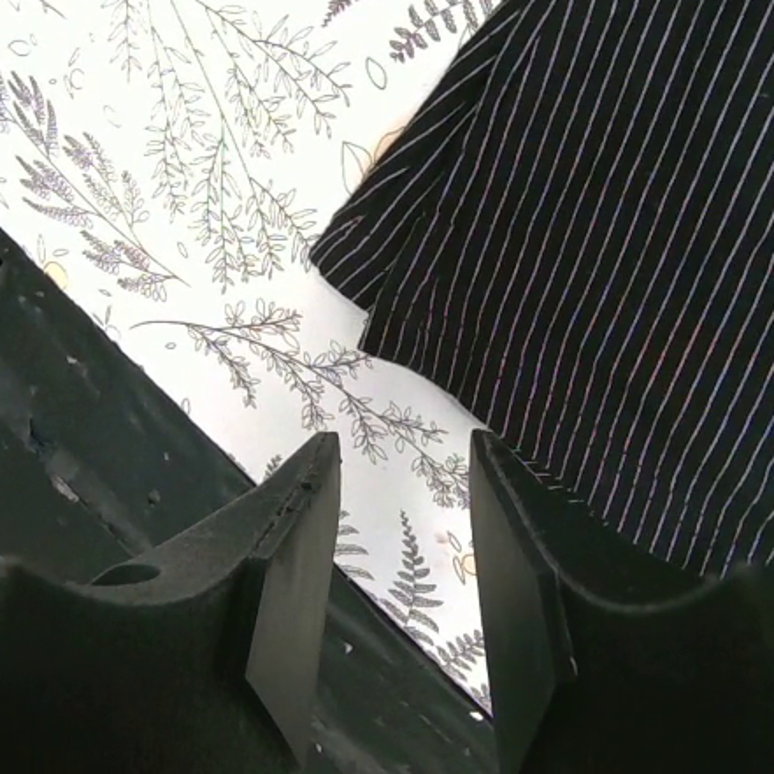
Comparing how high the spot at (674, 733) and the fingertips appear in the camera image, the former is lower.
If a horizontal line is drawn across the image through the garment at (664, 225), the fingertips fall below it.
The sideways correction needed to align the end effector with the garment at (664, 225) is 6 cm right.
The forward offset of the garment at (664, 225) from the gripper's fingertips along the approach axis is 5 cm.
